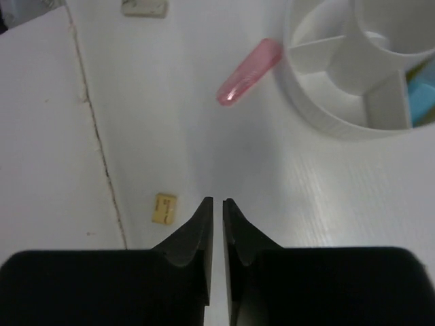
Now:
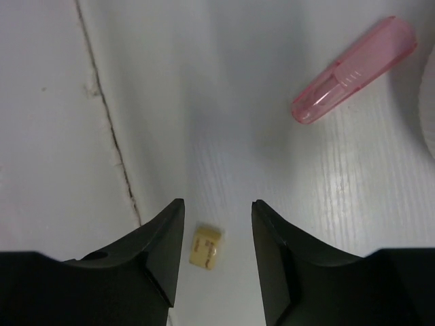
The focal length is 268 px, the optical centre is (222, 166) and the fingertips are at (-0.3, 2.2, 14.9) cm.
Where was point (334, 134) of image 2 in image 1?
[244, 109]
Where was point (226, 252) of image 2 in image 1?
[181, 211]
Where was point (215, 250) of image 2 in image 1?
[172, 206]
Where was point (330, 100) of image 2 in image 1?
[239, 88]
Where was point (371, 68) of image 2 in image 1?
[259, 68]
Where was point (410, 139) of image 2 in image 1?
[289, 107]
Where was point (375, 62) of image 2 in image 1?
[261, 65]
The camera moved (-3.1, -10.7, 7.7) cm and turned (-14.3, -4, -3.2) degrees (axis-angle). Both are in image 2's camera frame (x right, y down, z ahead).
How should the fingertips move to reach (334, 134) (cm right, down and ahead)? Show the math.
Same point in image 1: (244, 109)
Lens distortion: small
Corrected for the turn = (244, 109) rotated by (14.3, 4, 3.2) degrees = (271, 35)
Parallax in y = 35 - 134 = -99 px
Pixels from centre = 35 - 166 = -131 px
Depth = (focal length · move down - pixels from centre · move ahead) / parallax = (268 · (-10.7) - (-131) · 7.7) / (-99) = (-2867.6 - (-1008.7)) / (-99) = -1858.9 / (-99) = 18.8 cm
Right of the camera = (x - centre x) · depth / focal length = (334 - 222) · 18.8 / 268 = 7.9 cm
Down from the camera = (y - centre y) · depth / focal length = (134 - 166) · 18.8 / 268 = -2.2 cm
Offset = (right, down, depth) - fingertips = (7.9, -2.2, 18.8) - (-0.3, 2.2, 14.9) = (8.2, -4.4, 3.9) cm
Would the fingertips close on that exact spot? no
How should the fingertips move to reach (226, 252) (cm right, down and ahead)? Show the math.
Same point in image 1: (181, 211)
Lens distortion: small
Corrected for the turn = (181, 211) rotated by (14.3, 4, 3.2) degrees = (200, 142)
Parallax in y = 142 - 252 = -110 px
Pixels from centre = 142 - 166 = -24 px
Depth = (focal length · move down - pixels from centre · move ahead) / parallax = (268 · (-10.7) - (-24) · 7.7) / (-110) = (-2867.6 - (-184.8)) / (-110) = -2682.8 / (-110) = 24.4 cm
Right of the camera = (x - centre x) · depth / focal length = (226 - 222) · 24.4 / 268 = 0.4 cm
Down from the camera = (y - centre y) · depth / focal length = (252 - 166) · 24.4 / 268 = 7.8 cm
Offset = (right, down, depth) - fingertips = (0.4, 7.8, 24.4) - (-0.3, 2.2, 14.9) = (0.7, 5.6, 9.5) cm
Would the fingertips close on that exact spot? no
